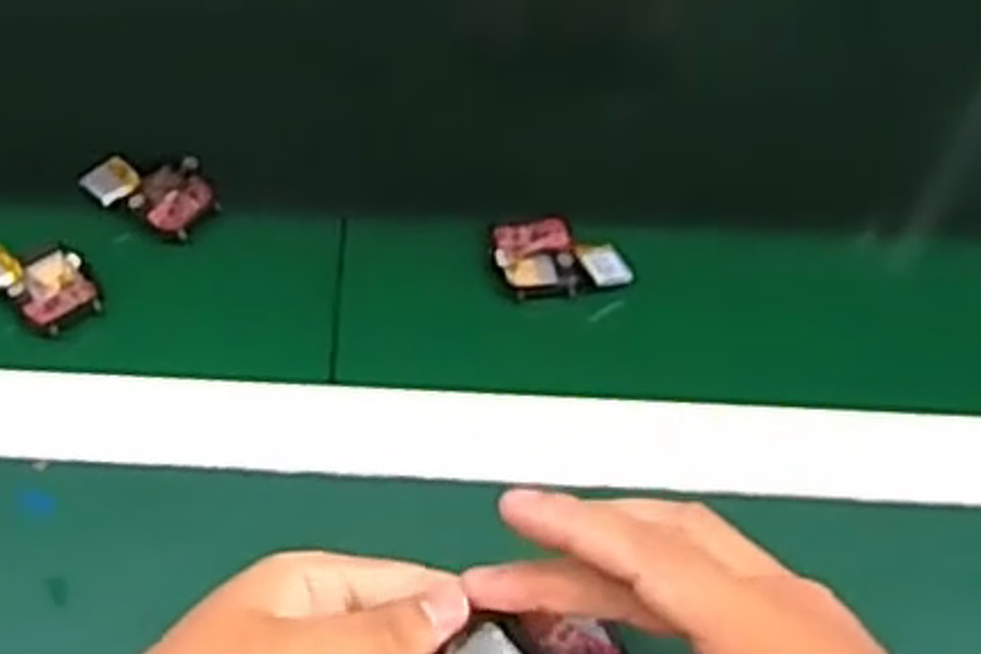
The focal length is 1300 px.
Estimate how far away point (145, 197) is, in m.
0.60
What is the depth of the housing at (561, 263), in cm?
57.6
